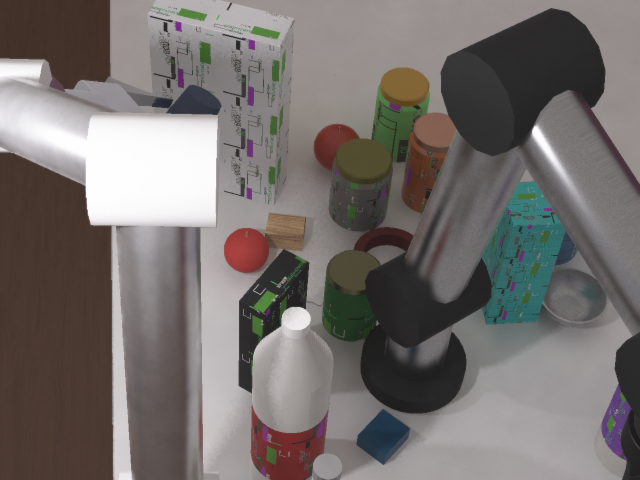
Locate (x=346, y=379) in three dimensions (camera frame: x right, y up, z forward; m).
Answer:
(0.035, -0.182, 1.600)

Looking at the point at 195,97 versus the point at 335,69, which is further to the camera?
the point at 335,69

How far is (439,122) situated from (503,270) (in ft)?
0.826

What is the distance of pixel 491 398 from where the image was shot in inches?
62.74

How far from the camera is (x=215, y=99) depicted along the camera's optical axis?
1551 mm

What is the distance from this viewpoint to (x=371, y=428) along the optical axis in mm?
1527

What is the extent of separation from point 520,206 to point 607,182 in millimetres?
441

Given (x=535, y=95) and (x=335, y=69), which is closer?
(x=535, y=95)

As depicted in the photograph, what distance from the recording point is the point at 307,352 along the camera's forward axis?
1292mm

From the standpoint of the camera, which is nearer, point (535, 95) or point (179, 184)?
point (179, 184)

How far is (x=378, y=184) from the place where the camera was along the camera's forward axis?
5.549 ft

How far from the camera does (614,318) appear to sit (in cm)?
168.8

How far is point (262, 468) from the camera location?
1448mm

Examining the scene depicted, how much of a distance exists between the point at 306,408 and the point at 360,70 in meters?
0.798

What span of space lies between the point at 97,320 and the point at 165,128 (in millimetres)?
1683

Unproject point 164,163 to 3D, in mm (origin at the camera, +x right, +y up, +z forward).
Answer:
(-129, 63, 1017)

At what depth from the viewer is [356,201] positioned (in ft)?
5.598
